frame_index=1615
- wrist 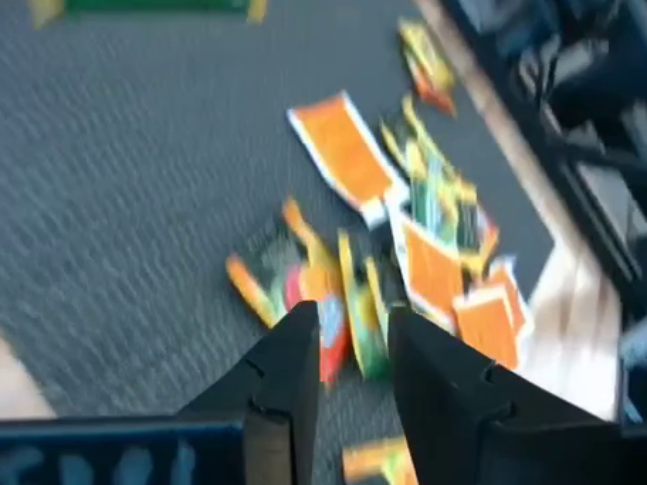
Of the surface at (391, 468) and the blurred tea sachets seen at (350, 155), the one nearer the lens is the surface at (391, 468).
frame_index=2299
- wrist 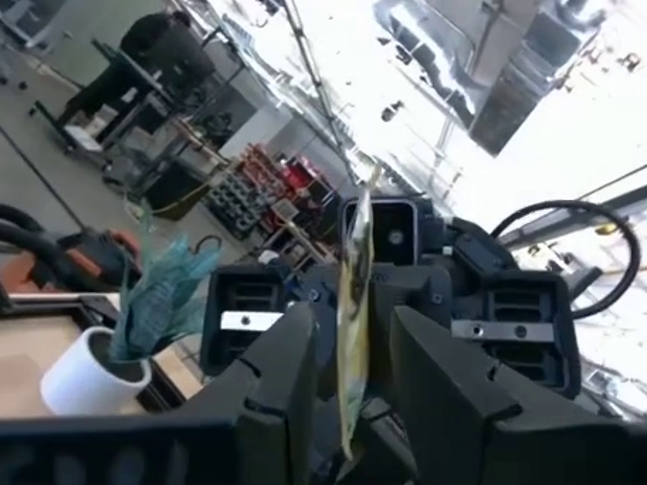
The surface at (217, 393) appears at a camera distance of 6 cm.
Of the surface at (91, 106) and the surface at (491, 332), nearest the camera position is the surface at (491, 332).
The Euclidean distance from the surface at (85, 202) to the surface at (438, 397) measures 374 cm.
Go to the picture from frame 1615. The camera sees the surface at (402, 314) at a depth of 10 cm.
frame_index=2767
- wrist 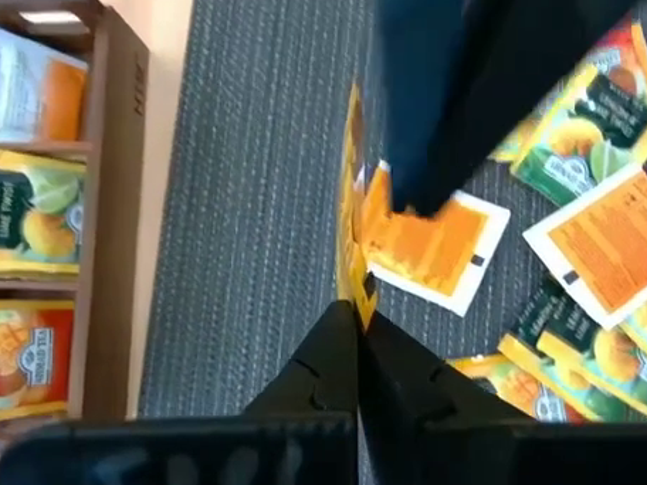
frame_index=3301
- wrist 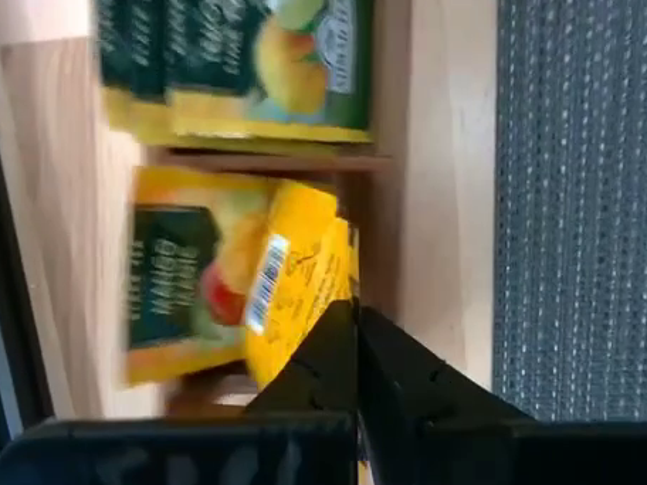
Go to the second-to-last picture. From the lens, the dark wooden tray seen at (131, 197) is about 29 cm away.
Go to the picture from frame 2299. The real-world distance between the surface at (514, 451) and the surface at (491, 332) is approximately 19 cm.
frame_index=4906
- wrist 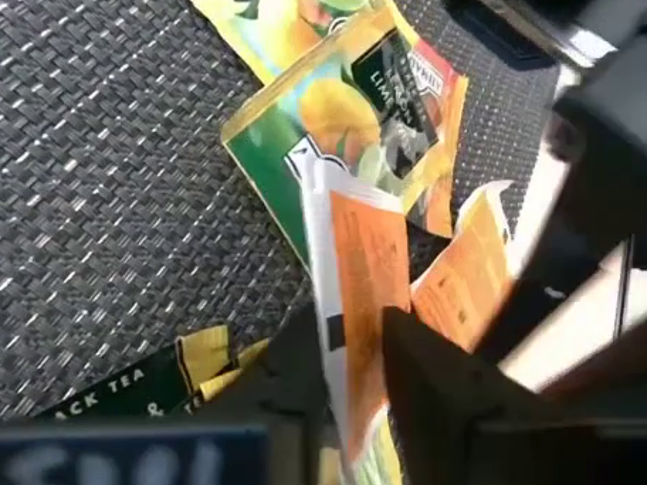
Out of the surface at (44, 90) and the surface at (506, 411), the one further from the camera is the surface at (44, 90).
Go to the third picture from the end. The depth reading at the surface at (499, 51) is 6 cm.
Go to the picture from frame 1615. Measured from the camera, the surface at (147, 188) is 20 cm away.
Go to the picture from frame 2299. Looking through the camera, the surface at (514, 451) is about 5 cm away.
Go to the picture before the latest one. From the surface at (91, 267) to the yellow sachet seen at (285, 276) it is 10 cm.
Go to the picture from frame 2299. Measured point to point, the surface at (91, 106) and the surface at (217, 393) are 470 cm apart.
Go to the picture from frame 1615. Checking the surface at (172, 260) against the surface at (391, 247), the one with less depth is the surface at (172, 260).
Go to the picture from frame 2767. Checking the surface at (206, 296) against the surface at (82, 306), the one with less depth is the surface at (82, 306).
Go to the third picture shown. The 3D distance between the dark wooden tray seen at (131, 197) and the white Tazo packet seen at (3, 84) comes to 10 cm.
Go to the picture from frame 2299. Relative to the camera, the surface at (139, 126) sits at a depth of 423 cm.
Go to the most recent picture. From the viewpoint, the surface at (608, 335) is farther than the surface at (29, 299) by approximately 22 cm.
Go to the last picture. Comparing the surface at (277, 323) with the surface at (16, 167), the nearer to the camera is the surface at (16, 167).
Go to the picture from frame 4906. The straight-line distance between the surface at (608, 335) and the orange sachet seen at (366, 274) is 27 cm.
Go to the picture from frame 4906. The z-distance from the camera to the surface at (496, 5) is 12 cm.
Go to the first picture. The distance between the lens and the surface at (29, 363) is 15 cm.
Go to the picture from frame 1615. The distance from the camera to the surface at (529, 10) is 52 cm.
